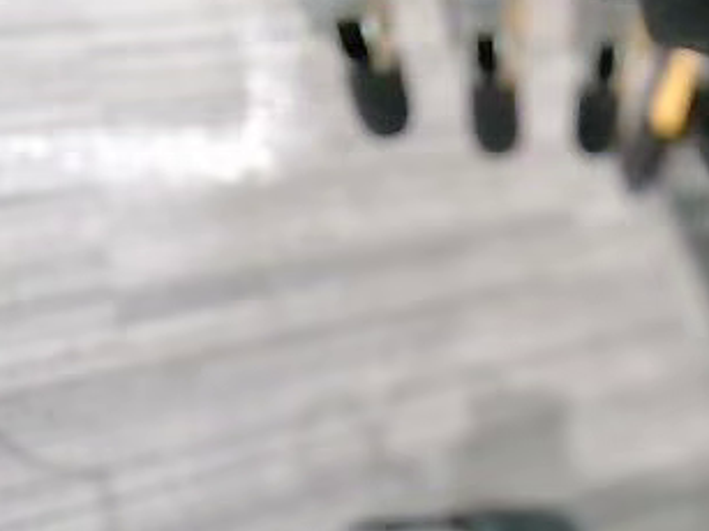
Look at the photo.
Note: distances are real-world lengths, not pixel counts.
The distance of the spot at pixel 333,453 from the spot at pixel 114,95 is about 37.4 centimetres.
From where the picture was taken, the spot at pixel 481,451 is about 52.2 centimetres away.
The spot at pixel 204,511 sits 51.8 centimetres from the camera.
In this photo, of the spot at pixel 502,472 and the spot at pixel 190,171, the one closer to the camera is the spot at pixel 502,472.
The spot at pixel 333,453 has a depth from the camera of 52.9 centimetres.
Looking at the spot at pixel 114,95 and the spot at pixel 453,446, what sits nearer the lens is the spot at pixel 453,446.
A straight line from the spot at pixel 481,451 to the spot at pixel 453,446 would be 2.2 centimetres long.
